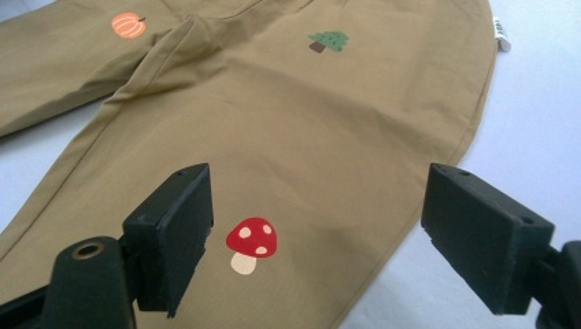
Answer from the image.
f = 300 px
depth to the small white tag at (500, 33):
0.222 metres
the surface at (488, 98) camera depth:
0.190 metres
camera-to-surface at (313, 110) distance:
0.187 metres
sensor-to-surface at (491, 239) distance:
0.071 metres
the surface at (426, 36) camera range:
0.226 metres
